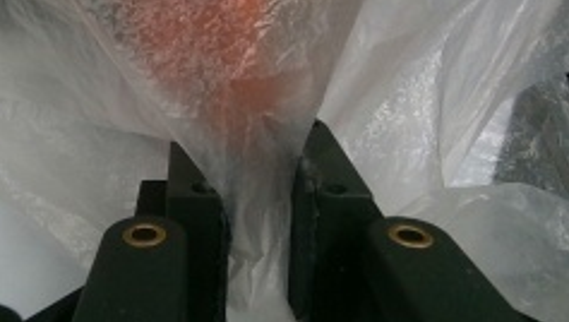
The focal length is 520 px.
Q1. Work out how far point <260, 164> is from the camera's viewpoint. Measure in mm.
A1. ~97 mm

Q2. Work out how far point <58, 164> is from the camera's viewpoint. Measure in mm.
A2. ~155 mm

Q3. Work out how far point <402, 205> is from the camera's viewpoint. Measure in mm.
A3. ~174 mm

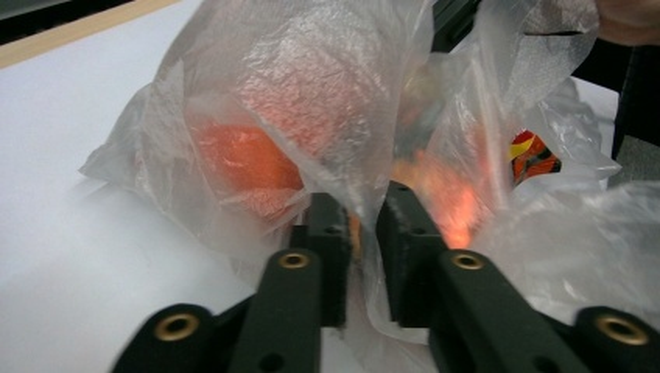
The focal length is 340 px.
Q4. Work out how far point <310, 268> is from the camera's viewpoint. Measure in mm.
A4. ~70 mm

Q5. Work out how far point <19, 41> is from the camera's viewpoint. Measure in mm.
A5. ~380 mm

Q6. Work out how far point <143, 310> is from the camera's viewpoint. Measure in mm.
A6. ~187 mm

